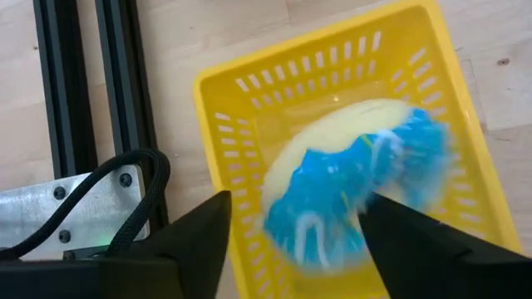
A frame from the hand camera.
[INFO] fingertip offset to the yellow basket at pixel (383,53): right 2.1 inches, up 2.2 inches, forward 2.4 inches
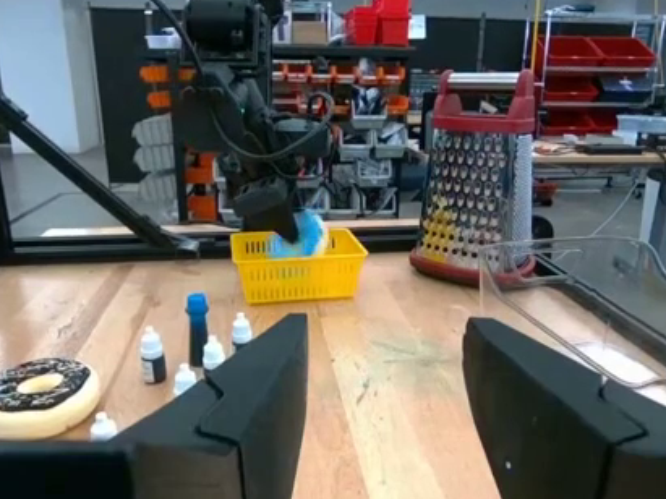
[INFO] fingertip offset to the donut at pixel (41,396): left 8.6 inches, down 7.0 inches, forward 8.5 inches
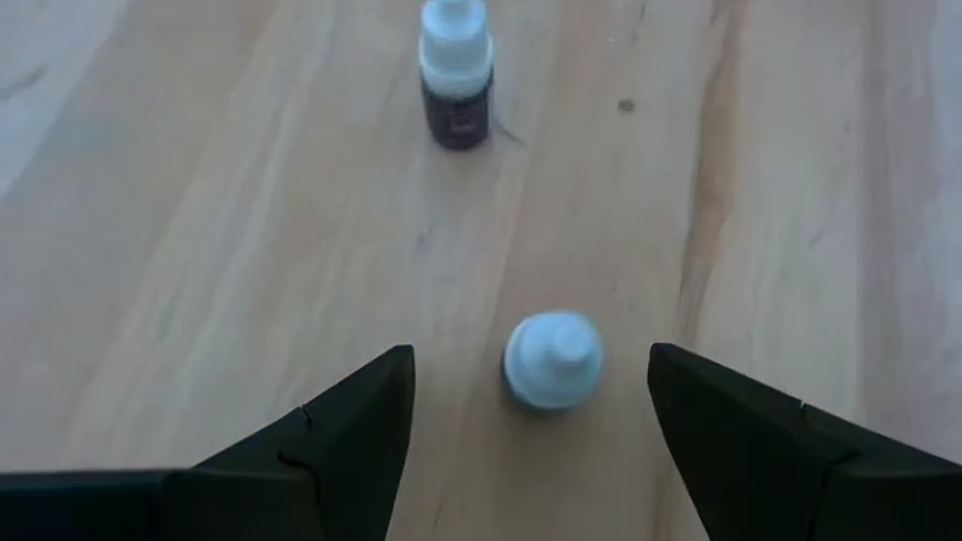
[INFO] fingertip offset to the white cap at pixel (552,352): right 0.1 inches, up 0.6 inches, back 0.9 inches
